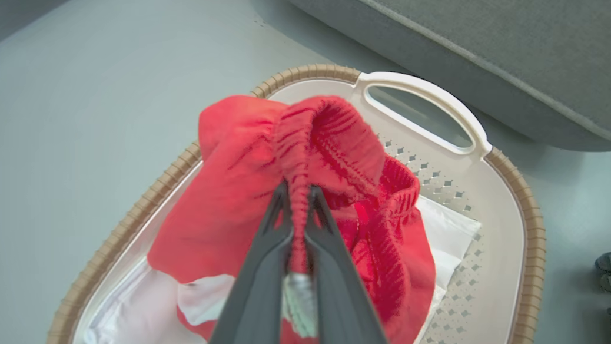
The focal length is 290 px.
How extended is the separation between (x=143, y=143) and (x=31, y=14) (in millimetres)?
282

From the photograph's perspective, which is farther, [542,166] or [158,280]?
[542,166]

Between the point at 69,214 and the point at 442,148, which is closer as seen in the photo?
the point at 442,148

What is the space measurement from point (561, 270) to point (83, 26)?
0.664 meters

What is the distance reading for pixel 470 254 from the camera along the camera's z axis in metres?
0.235

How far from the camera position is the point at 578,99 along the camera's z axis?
271mm

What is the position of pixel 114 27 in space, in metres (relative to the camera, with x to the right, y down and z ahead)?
(-0.264, -0.201, 0.377)

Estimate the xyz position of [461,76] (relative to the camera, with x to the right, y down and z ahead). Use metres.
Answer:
(0.173, -0.107, 0.327)

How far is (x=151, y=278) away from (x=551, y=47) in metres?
0.363

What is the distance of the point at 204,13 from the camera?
415 mm

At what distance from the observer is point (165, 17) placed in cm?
40.0

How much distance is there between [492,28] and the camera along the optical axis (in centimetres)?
26.9

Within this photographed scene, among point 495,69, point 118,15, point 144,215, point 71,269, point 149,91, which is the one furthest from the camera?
point 118,15

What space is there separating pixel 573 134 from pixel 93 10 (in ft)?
2.026

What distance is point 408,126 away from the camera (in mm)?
230

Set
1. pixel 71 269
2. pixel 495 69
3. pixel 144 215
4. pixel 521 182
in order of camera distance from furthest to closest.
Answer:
pixel 495 69 → pixel 71 269 → pixel 521 182 → pixel 144 215

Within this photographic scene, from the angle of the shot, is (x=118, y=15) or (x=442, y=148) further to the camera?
(x=118, y=15)

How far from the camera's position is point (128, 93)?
33.6 centimetres

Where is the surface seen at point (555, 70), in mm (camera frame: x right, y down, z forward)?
(226, -92, 264)

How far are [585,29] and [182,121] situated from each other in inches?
15.27

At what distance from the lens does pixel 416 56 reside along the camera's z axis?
34.2 centimetres

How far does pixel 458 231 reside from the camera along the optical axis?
23.8 cm

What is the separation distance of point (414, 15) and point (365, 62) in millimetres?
115
